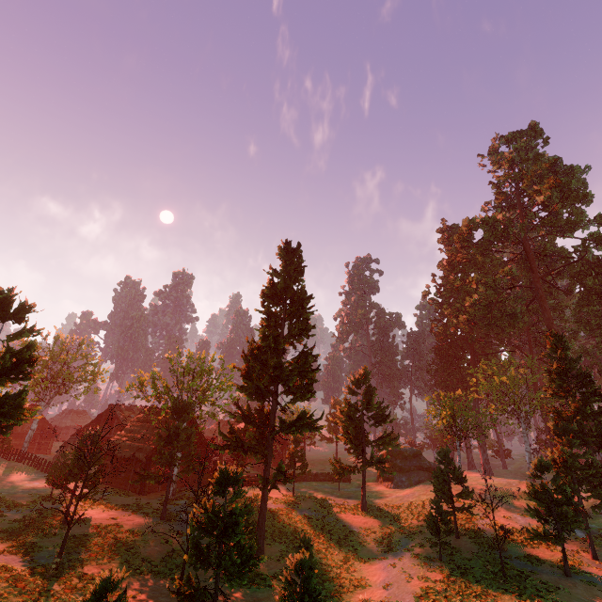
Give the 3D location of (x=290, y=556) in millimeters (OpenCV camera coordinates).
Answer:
(-328, 7742, 9125)

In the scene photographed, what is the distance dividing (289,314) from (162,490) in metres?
23.3

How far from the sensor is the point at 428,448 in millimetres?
64125

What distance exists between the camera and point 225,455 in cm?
5647

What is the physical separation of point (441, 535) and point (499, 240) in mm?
39648

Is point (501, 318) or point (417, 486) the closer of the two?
point (417, 486)

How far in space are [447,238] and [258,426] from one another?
4953cm

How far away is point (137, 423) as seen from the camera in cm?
3562

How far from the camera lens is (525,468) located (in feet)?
194

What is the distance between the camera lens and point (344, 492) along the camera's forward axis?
3681 centimetres

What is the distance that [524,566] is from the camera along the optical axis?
735 inches

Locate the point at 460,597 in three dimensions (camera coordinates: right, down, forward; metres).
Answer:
(8.24, 15.34, 15.56)

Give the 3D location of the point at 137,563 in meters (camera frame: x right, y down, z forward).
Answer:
(-9.31, 15.00, 17.17)

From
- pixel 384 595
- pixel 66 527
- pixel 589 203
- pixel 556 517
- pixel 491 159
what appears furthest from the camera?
pixel 491 159

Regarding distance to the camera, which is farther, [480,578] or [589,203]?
[589,203]

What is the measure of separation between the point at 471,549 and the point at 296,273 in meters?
23.7

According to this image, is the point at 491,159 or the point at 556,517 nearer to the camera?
the point at 556,517

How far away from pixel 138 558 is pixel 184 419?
30.3ft

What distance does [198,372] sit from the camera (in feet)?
106

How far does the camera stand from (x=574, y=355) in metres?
46.5

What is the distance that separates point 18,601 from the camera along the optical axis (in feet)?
37.9

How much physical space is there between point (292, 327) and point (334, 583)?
16798 mm

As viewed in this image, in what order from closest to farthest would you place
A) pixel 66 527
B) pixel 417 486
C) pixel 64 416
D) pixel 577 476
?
pixel 66 527 < pixel 577 476 < pixel 417 486 < pixel 64 416
